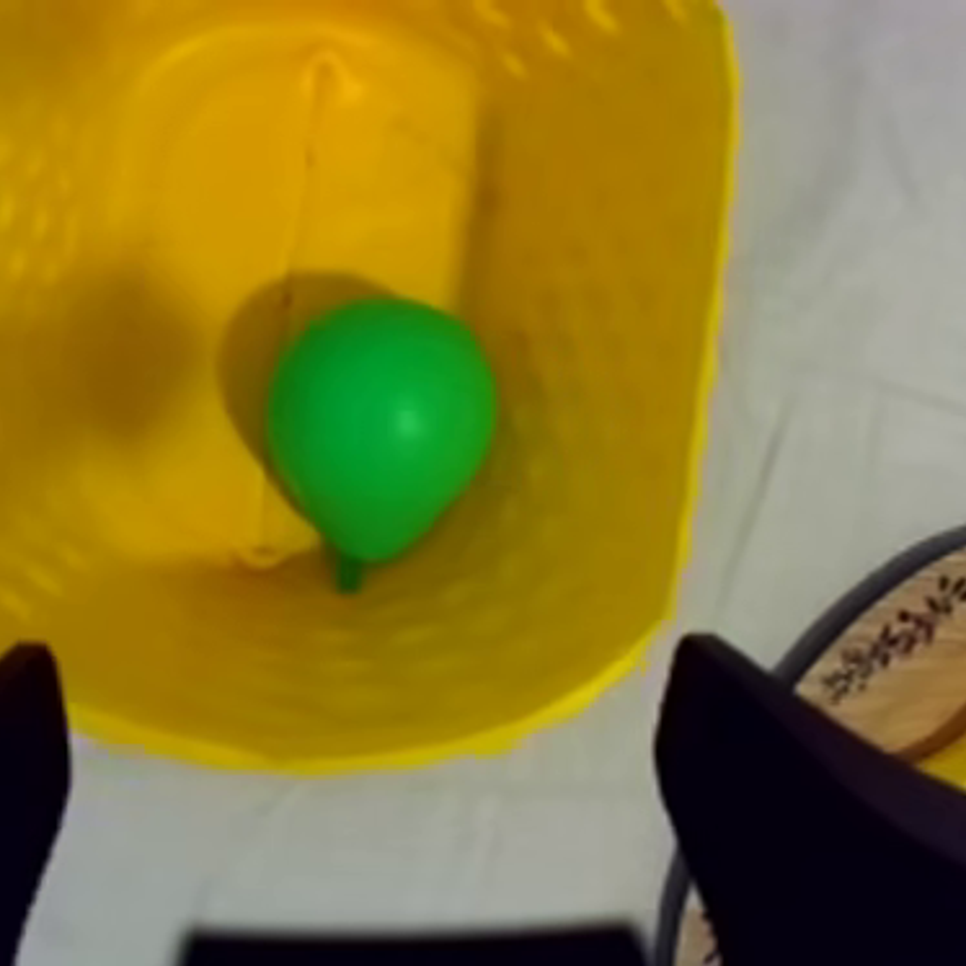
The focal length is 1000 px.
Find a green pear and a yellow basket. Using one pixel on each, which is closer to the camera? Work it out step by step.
Green pear: at (380, 422), depth ≈ 26.7 cm
Yellow basket: at (259, 724), depth ≈ 23.1 cm
Comparison: 23.1 < 26.7
Closer: yellow basket
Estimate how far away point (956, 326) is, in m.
0.362
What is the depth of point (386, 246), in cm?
32.2
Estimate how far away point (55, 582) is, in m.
0.257
